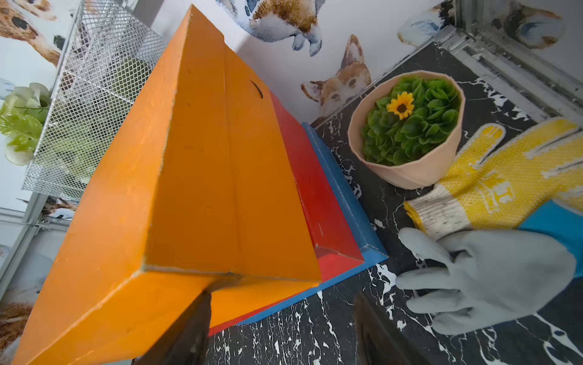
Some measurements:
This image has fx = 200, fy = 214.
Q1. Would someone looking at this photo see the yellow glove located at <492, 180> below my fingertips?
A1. no

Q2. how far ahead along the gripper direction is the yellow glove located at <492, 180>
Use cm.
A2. 18.1 centimetres

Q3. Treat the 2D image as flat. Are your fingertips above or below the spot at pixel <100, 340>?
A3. above

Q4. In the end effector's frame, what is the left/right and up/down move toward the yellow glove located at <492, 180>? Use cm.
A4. right by 27.4 centimetres and down by 2.6 centimetres

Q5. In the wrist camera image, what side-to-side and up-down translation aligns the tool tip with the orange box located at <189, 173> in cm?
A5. left by 4.3 centimetres and up by 5.1 centimetres

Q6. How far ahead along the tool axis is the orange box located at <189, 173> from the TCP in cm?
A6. 2.2 centimetres

